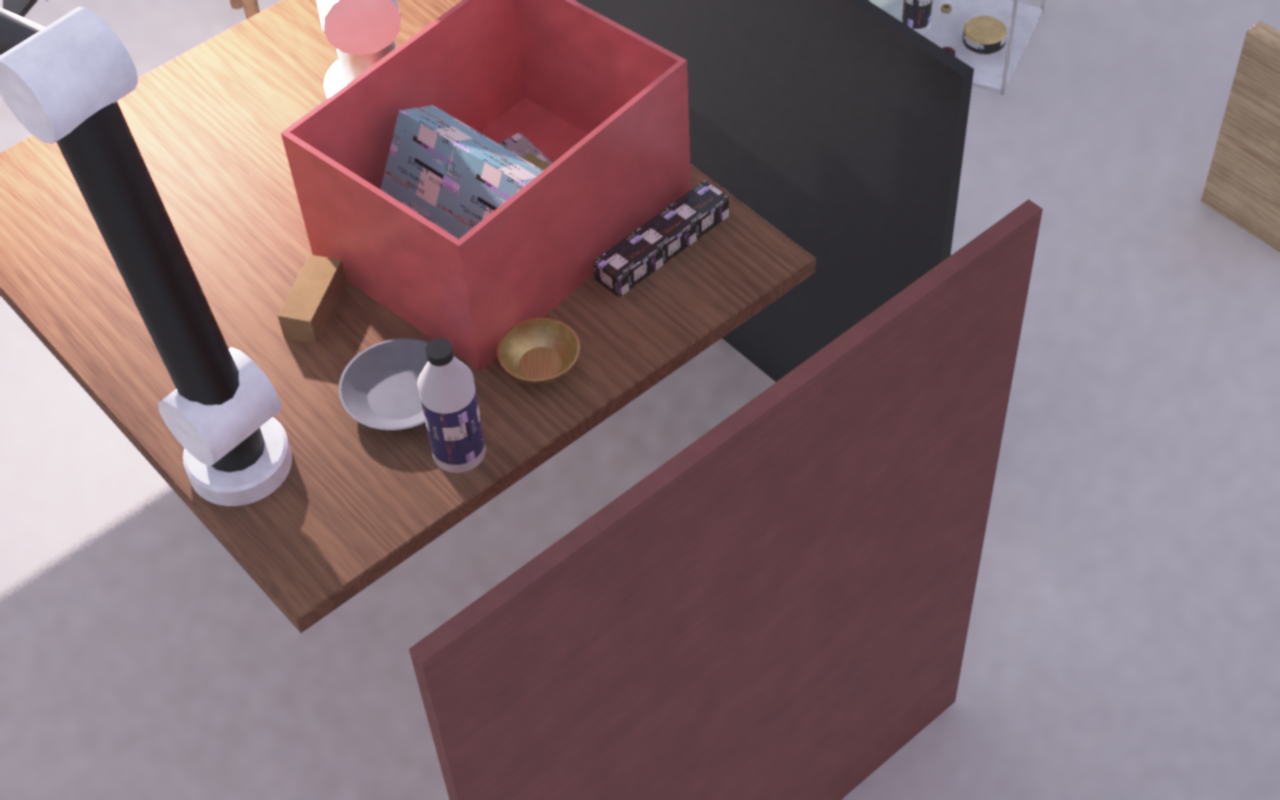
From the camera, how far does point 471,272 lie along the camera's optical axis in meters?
2.131

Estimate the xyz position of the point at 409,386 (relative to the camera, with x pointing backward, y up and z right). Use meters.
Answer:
(-2.239, 0.016, -0.279)

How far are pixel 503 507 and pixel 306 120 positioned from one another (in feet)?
3.152

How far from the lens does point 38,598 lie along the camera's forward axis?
9.677 ft

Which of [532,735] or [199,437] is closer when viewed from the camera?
[532,735]

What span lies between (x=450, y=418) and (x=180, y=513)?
1118mm

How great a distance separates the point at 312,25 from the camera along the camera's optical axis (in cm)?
268.0

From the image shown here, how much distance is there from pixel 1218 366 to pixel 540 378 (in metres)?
1.426

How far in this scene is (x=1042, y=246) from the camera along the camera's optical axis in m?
3.333

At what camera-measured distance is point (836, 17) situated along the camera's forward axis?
245.0 cm

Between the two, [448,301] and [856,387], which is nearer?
[856,387]

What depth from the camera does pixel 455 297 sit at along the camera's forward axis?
217.3cm

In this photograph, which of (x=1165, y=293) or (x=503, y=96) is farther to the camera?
(x=1165, y=293)

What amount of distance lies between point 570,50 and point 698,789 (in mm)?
958

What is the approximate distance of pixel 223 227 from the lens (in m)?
2.429

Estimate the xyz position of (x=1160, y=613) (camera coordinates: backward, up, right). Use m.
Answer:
(-2.841, -0.328, 0.800)

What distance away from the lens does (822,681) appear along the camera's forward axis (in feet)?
7.660
